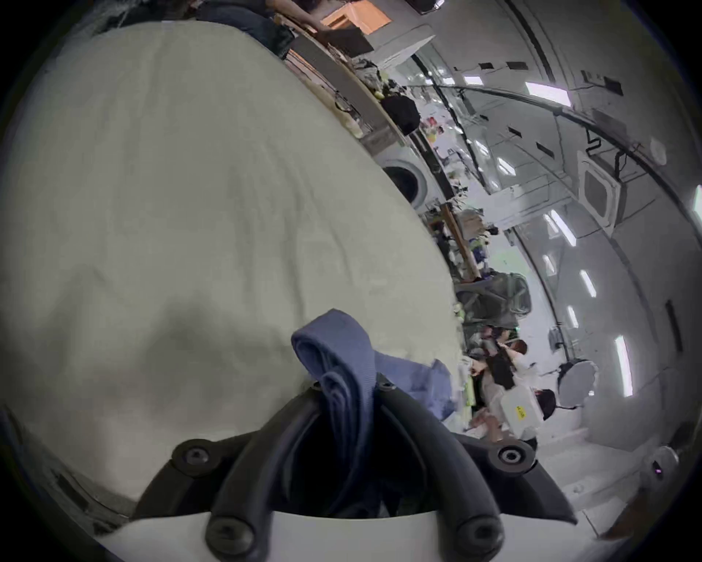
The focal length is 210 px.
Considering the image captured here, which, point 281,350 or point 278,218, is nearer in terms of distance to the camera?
point 281,350

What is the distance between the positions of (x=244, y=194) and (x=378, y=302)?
29.9 cm

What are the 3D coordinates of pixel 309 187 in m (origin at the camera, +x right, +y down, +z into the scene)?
(-0.074, -0.168, 0.341)

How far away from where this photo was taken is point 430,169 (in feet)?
3.88

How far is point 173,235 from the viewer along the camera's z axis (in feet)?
0.47

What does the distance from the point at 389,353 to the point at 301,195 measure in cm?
32.3

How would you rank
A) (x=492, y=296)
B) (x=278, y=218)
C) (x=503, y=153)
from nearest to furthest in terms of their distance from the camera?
1. (x=278, y=218)
2. (x=492, y=296)
3. (x=503, y=153)

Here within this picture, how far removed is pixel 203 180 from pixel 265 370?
21.7 cm

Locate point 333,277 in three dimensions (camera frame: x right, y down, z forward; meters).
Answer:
(-0.026, -0.006, 0.316)

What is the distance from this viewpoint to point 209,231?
175 millimetres

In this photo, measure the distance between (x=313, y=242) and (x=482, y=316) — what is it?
62.93 inches

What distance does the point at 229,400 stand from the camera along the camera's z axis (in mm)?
141

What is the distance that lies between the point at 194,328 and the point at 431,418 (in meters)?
0.18

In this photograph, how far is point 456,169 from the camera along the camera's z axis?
50.20 inches

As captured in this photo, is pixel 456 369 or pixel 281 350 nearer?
pixel 281 350

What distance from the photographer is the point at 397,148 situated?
3.589 ft

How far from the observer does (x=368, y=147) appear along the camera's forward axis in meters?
1.17

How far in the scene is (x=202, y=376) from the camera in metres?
0.13

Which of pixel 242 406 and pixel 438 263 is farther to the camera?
pixel 438 263

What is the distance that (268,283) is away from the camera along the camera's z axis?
0.717 ft

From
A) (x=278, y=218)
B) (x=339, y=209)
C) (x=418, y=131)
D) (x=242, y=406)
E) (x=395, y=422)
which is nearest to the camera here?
(x=395, y=422)

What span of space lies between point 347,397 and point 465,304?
1.66m

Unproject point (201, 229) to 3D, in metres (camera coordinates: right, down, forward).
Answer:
(-0.148, -0.052, 0.167)
